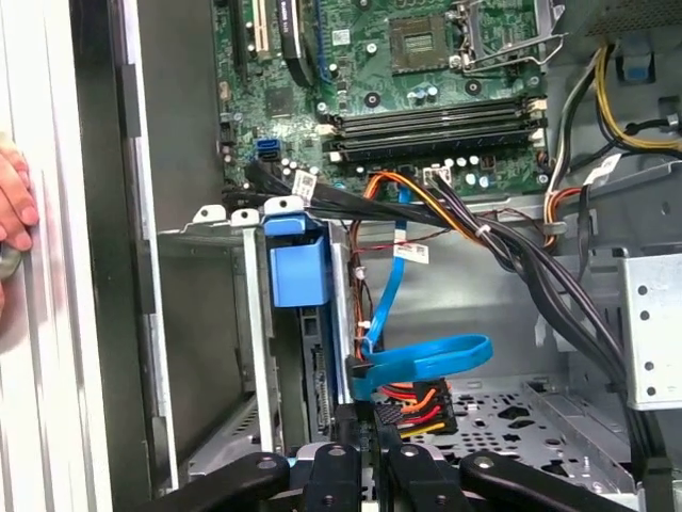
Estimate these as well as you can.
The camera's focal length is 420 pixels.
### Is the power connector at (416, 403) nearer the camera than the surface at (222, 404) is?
Yes.

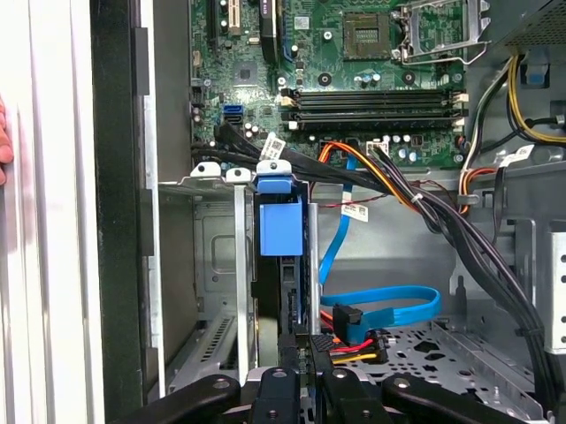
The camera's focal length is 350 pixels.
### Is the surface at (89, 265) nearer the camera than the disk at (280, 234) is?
No.

